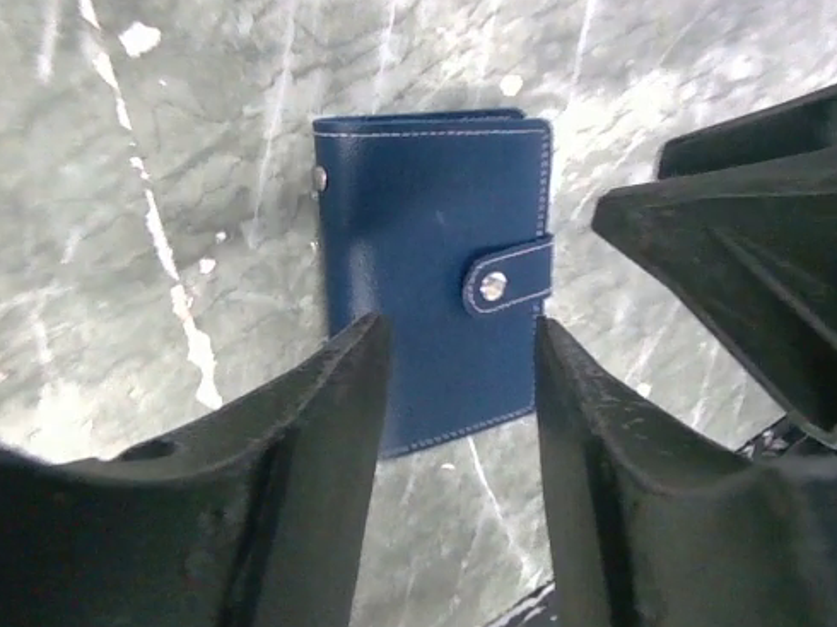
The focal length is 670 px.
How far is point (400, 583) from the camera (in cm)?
25.5
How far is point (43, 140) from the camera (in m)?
0.15
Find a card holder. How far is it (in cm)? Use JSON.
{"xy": [433, 199], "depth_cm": 19.9}
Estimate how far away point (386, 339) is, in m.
0.14
